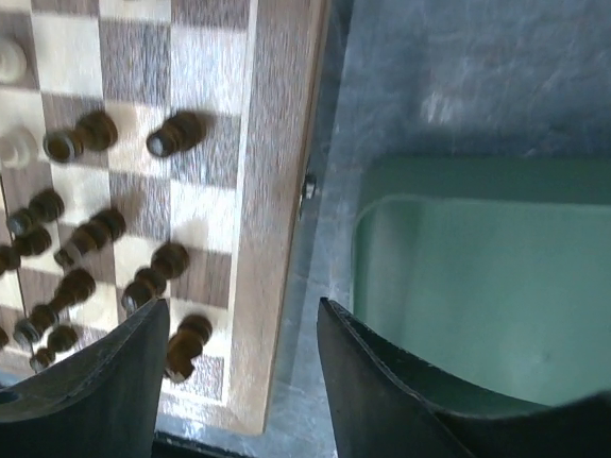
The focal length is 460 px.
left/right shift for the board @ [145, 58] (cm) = left: 3.8
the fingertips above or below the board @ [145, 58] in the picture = below
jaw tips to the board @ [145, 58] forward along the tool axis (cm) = 9.3
